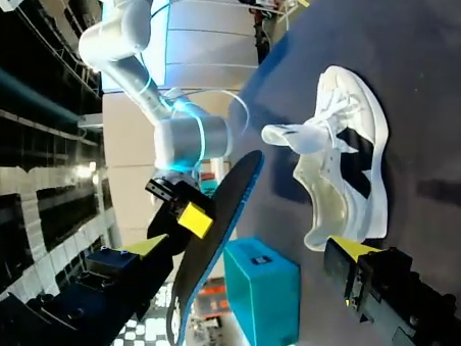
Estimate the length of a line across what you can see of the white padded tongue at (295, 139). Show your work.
Physical size: about 8.8 cm
Edges: (262, 139), (327, 139)
Size in the image = 327 - 262 = 65 px
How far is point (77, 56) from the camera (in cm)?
420.1
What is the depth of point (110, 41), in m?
0.363
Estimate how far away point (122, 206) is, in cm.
217.5
